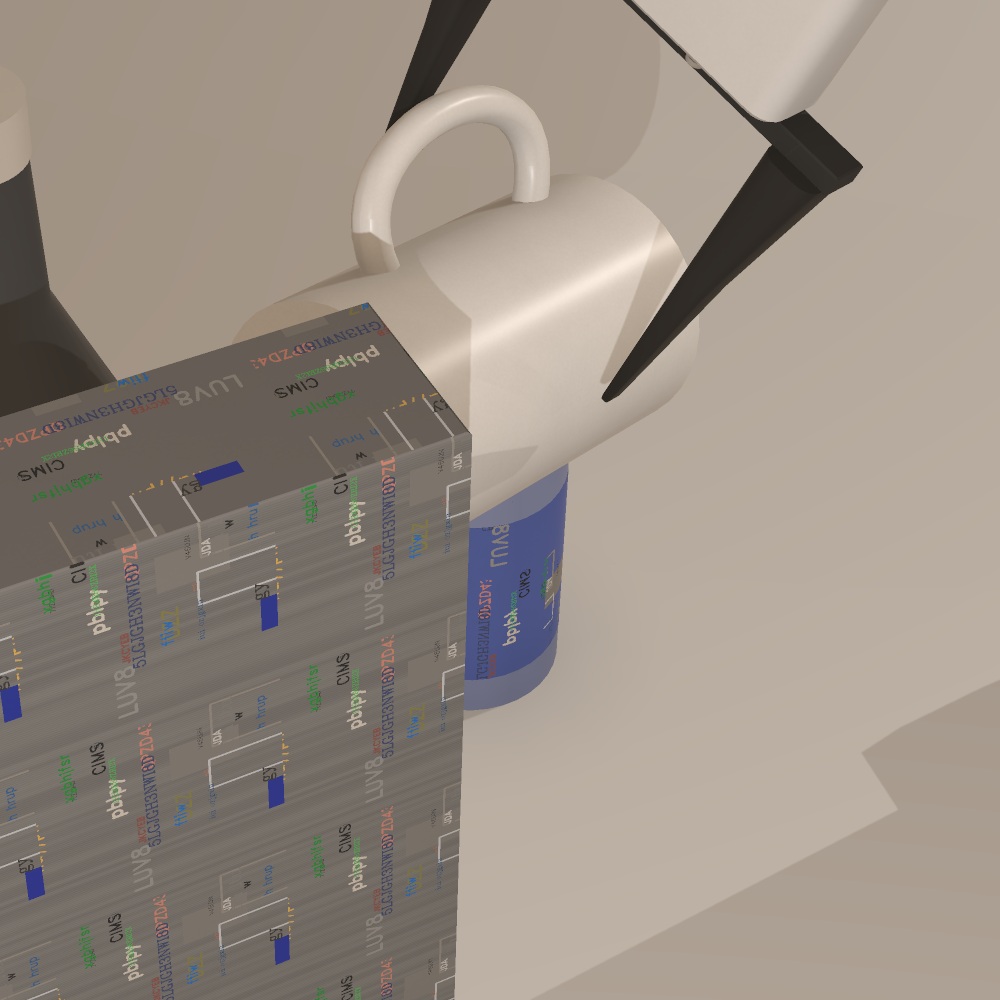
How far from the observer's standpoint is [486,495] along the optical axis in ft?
2.314

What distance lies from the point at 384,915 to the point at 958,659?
32.3 centimetres

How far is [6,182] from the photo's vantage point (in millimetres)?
677

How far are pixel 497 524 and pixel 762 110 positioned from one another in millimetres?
267

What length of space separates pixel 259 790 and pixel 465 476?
9.4 centimetres

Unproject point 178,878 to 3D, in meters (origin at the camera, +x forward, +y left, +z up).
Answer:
(0.652, 0.075, -0.089)

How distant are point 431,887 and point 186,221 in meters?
0.484

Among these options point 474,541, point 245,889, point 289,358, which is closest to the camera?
point 289,358

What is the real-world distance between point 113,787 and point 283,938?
0.287ft

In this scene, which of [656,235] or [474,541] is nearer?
[656,235]

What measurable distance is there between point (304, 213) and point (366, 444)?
545mm

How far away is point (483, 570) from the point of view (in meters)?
0.892

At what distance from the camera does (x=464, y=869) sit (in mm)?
887

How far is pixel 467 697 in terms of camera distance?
0.933 m

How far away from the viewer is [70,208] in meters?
1.131

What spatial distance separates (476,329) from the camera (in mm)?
695

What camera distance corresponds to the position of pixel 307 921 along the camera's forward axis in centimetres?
68.9

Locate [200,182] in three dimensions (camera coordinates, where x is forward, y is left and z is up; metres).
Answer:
(1.146, 0.123, 0.131)

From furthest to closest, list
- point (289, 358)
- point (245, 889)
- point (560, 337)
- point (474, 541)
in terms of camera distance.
point (474, 541) → point (560, 337) → point (245, 889) → point (289, 358)

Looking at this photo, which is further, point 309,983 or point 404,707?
point 309,983

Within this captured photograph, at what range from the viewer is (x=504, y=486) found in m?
0.712

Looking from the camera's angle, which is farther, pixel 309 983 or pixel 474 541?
pixel 474 541

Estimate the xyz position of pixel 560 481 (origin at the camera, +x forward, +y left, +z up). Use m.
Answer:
(0.889, -0.019, 0.006)
